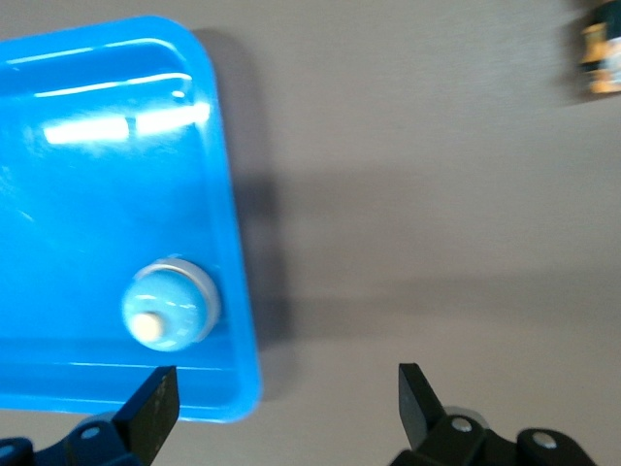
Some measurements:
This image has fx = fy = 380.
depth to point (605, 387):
239 mm
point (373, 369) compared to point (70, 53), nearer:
point (70, 53)
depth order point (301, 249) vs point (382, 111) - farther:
point (301, 249)
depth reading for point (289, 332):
271 mm
